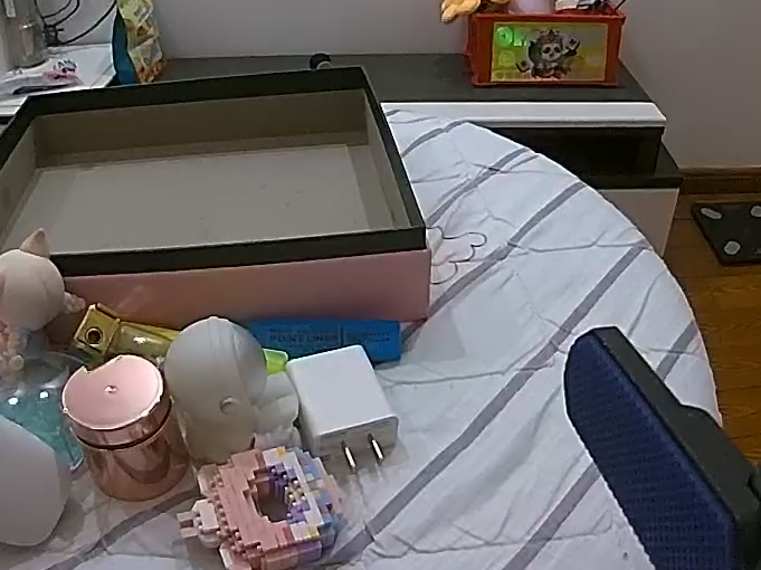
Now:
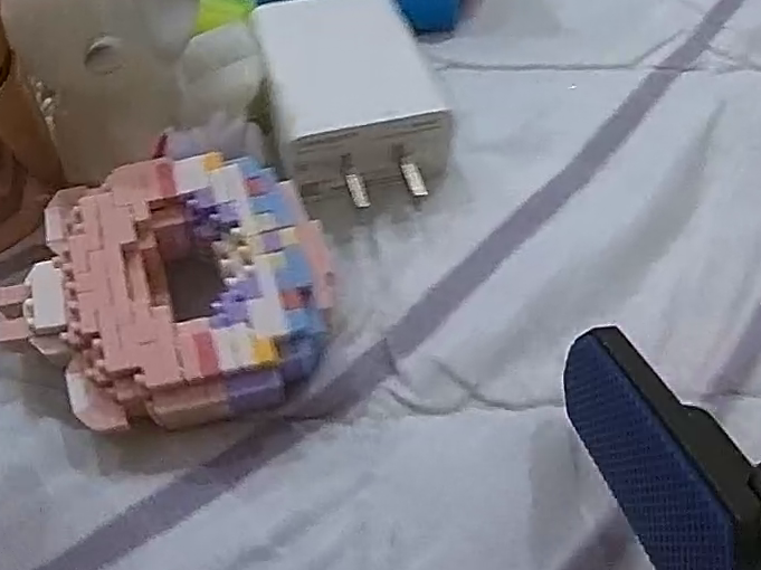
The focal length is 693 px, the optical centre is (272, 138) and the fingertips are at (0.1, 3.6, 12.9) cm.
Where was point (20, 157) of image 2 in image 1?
[171, 446]
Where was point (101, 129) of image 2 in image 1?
[219, 435]
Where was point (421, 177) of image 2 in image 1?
[381, 449]
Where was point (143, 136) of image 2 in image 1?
[241, 438]
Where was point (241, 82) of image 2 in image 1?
[289, 408]
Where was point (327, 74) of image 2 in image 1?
[331, 398]
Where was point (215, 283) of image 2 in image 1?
[286, 505]
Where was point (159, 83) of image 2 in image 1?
[250, 413]
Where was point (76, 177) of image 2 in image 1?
[199, 456]
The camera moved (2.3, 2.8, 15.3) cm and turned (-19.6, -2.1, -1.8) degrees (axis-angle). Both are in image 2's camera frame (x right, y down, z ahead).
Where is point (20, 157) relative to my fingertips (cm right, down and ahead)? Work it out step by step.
In image 1: (171, 446)
Lens distortion: significant, but it mostly cancels in the depth
Without the rotation = (171, 446) rotated by (19.6, 2.1, 1.8) degrees = (199, 188)
Disparity in x = 199 - 20 = 179 px
Pixels from centre = 199 - 272 = -73 px
Depth = (focal length · move right - pixels from centre · move ahead) / disparity = (693 · 2.3 - (-73) · 15.3) / 179 = (1593.9 - (-1116.9)) / 179 = 2710.8 / 179 = 15.1 cm
Right of the camera ≈ -5.8 cm
Down from the camera ≈ 0.4 cm
Offset = (right, down, depth) - fingertips = (-5.8, 0.4, 15.1) - (0.1, 3.6, 12.9) = (-5.9, -3.2, 2.2) cm
Would closing now pinch that exact spot? no
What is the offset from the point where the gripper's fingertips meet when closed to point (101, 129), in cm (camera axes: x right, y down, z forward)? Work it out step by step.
In image 1: (219, 435)
Lens distortion: significant, but it mostly cancels in the depth
Without the rotation = (219, 435) rotated by (19.6, 2.1, 1.8) degrees = (243, 180)
Disparity in x = 243 - 101 = 142 px
Pixels from centre = 243 - 272 = -29 px
Depth = (focal length · move right - pixels from centre · move ahead) / disparity = (693 · 2.3 - (-29) · 15.3) / 142 = (1593.9 - (-443.7)) / 142 = 2037.6 / 142 = 14.3 cm
Right of the camera = (x - centre x) · depth / focal length = (101 - 272) · 14.3 / 693 = -3.5 cm
Down from the camera = (y - centre y) · depth / focal length = (129 - 138) · 14.3 / 693 = -0.2 cm
Offset = (right, down, depth) - fingertips = (-3.5, -0.2, 14.3) - (0.1, 3.6, 12.9) = (-3.6, -3.8, 1.4) cm
Would closing now pinch that exact spot? no
